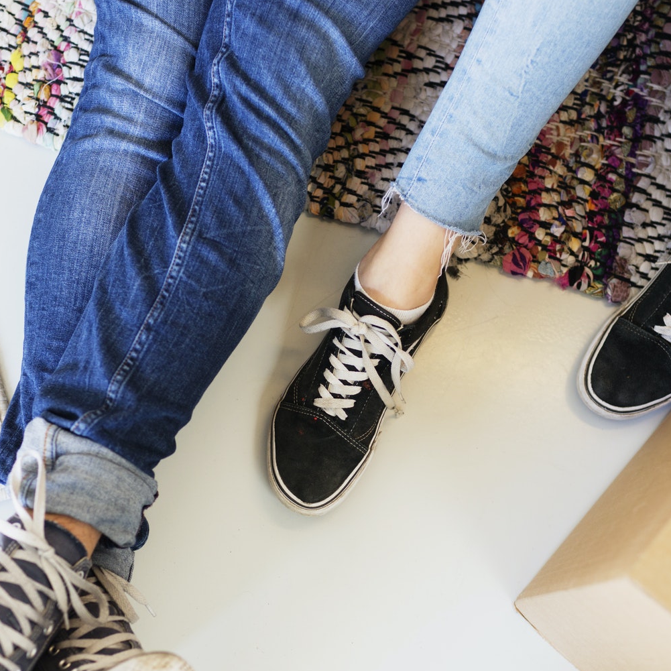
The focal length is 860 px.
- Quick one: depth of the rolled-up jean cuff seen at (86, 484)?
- The camera is 31.1 inches from the rolled-up jean cuff seen at (86, 484).
